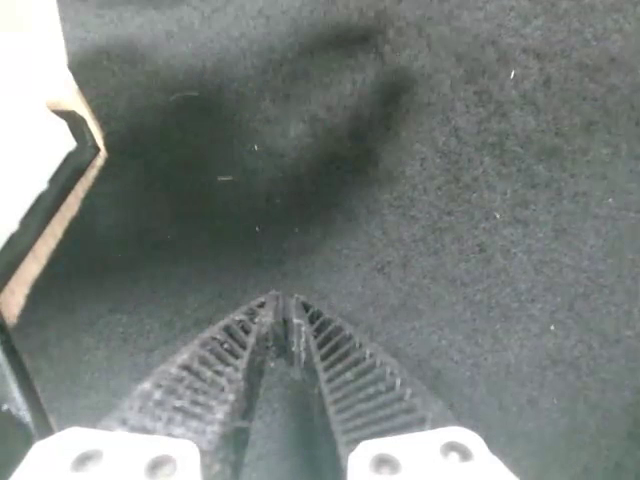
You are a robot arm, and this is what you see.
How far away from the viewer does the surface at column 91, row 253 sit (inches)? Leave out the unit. 5.7
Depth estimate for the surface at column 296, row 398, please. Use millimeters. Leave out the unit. 125
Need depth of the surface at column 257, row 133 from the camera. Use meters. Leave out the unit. 0.146
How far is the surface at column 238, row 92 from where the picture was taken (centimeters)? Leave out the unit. 14.8
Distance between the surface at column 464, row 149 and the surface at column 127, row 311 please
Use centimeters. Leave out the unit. 11.6
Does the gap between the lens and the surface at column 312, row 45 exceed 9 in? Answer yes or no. No
